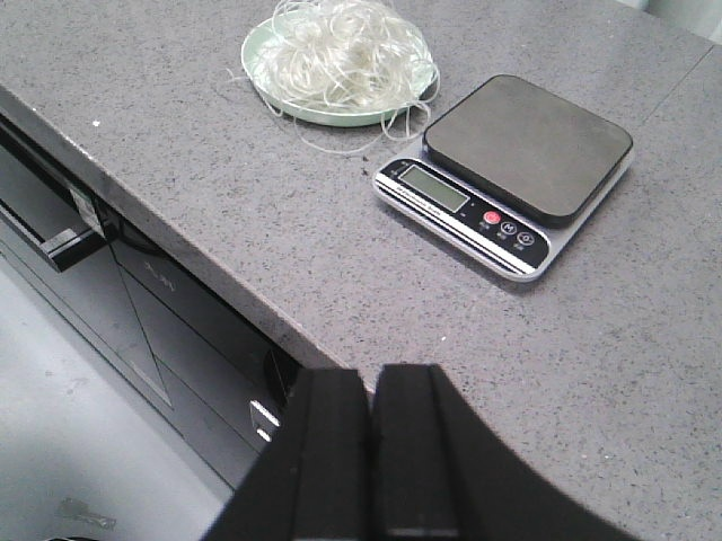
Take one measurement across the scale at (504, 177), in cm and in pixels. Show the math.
Actual size: about 14.0 cm
Edges: (437, 120), (585, 219)
Apparent size = sqrt((585 - 437)^2 + (219 - 120)^2) = 178 px
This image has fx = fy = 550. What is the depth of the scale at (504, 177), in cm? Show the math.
Depth = focal length * actual size / apparent size = 550 * 14.0 / 178 = 43.3 cm
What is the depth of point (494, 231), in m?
0.407
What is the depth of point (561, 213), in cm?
40.5
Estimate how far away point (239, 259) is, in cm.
39.6
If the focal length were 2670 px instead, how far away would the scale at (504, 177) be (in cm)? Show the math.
Depth = focal length * actual size / apparent size = 2670 * 14.0 / 178 = 210.0 cm
